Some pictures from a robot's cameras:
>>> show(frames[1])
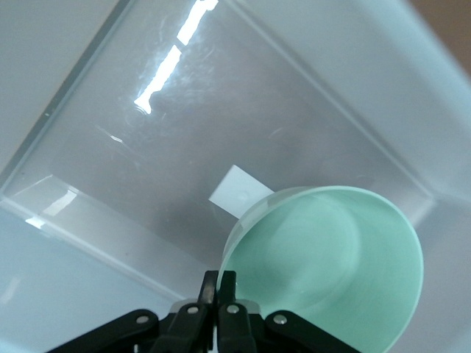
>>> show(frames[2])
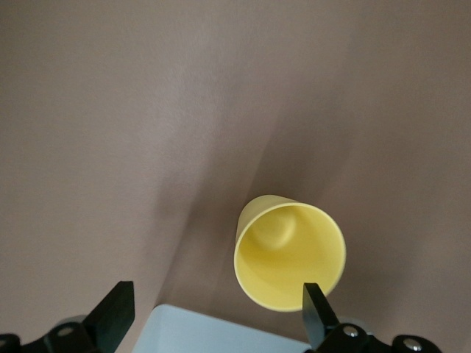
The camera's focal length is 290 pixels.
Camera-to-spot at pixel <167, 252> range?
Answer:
27.2 centimeters
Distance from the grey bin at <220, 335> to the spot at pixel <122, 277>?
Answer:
11.3 centimeters
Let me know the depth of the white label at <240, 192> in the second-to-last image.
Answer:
22.4 centimeters
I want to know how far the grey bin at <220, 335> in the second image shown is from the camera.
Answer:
28.6 centimeters
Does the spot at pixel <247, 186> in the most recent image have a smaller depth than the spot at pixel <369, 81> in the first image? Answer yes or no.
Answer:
No
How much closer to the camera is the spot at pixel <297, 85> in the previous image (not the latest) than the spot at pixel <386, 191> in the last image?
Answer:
7.3 centimeters
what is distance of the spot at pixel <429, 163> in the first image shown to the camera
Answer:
24.3 centimeters
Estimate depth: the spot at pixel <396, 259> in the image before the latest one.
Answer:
17.6 centimeters
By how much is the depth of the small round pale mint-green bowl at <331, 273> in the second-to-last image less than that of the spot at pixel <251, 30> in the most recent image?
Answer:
4.0 centimeters
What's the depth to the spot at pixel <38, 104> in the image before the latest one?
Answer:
18.9 centimeters
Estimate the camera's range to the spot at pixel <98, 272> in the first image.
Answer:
23.0 centimeters
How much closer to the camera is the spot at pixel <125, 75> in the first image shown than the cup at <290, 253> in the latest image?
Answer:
6.3 centimeters
